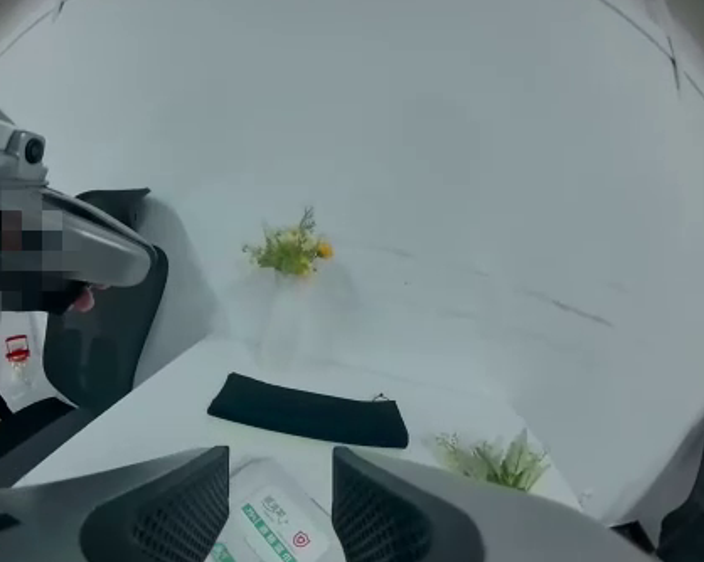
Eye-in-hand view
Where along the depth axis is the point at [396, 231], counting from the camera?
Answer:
58.2 cm.
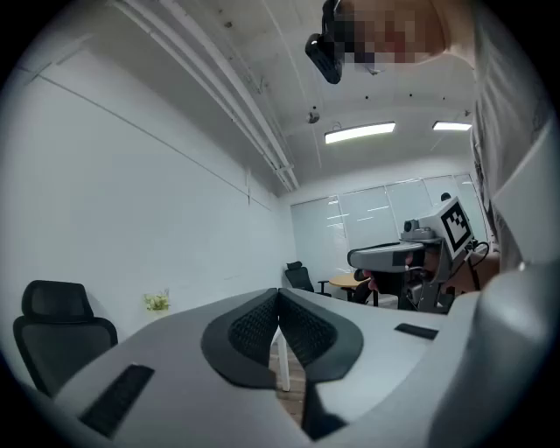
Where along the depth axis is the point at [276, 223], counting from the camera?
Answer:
257.8 cm.
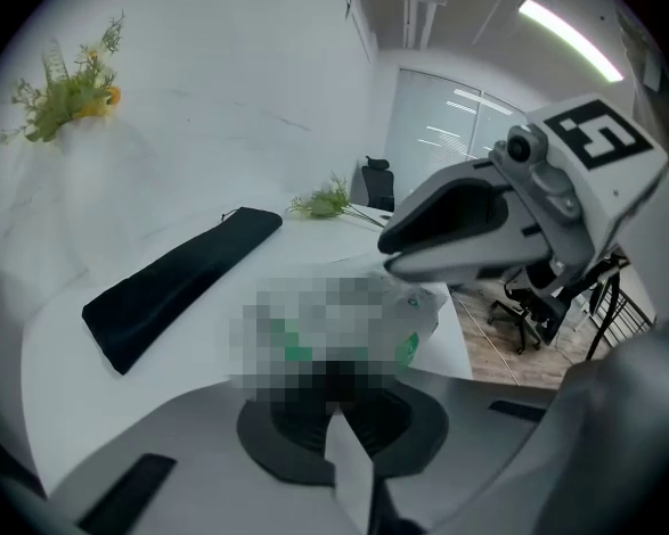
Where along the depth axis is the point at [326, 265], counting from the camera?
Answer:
24.9 cm.
